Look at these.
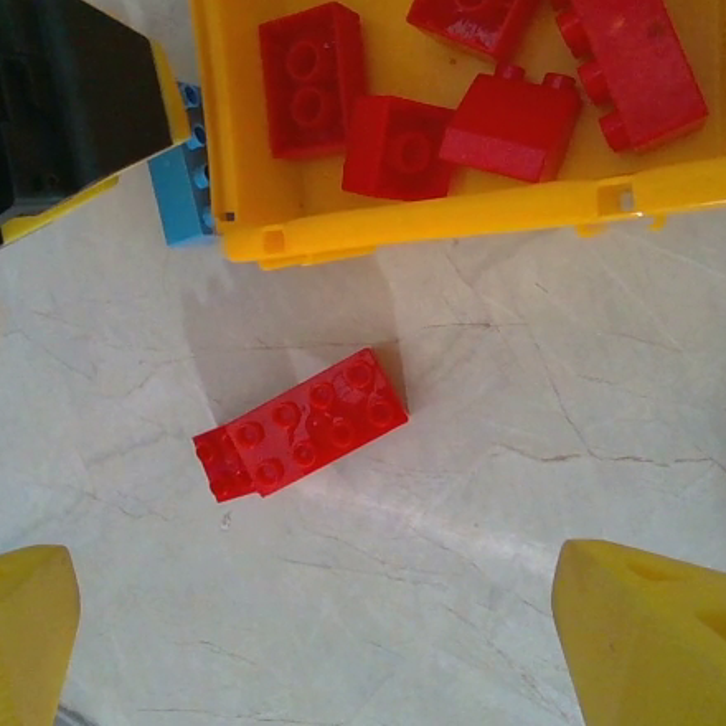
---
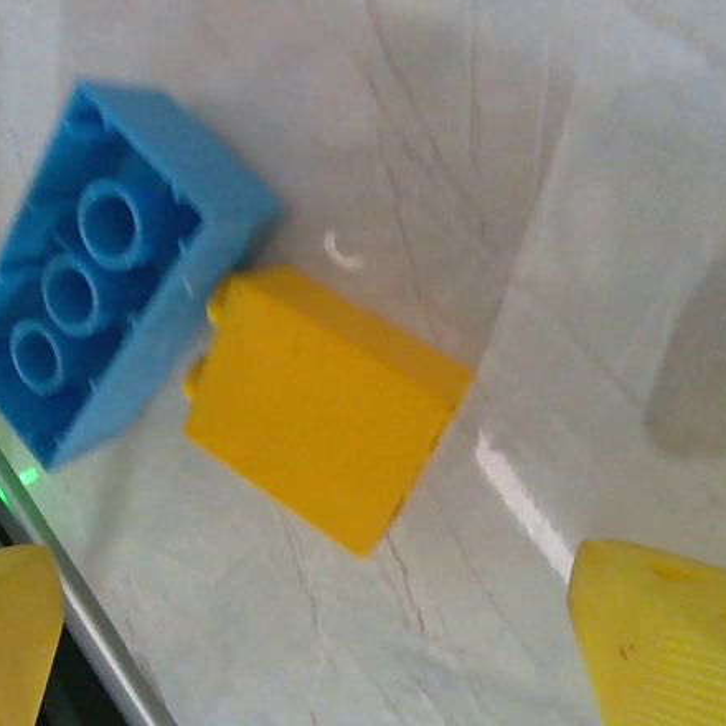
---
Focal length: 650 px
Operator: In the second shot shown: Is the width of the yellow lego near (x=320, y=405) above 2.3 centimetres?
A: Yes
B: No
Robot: A
